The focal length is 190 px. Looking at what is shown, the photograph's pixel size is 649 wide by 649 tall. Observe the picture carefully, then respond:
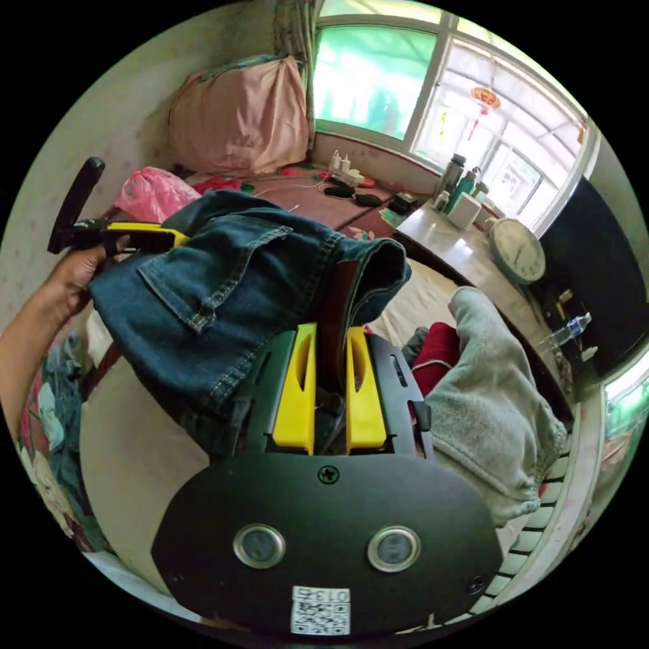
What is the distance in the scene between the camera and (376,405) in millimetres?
70

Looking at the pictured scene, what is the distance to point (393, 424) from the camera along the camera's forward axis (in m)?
0.064

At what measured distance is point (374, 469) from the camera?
4.6 cm

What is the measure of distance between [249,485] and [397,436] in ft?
0.170

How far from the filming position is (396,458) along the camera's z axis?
48 millimetres

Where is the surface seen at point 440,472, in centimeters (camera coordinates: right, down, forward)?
(3.5, 4.3, 4.3)

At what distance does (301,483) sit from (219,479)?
25 mm

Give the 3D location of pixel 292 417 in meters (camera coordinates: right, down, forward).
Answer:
(-0.013, 0.032, 0.066)

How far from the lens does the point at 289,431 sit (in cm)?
6.2

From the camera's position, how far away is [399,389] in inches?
2.98

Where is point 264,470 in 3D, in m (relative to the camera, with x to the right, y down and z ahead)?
(-0.018, 0.041, 0.045)

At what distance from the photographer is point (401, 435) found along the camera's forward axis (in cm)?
5.9

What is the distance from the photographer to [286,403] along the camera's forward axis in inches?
2.79

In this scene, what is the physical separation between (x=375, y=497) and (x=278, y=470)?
0.094 feet

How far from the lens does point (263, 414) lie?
0.066 meters
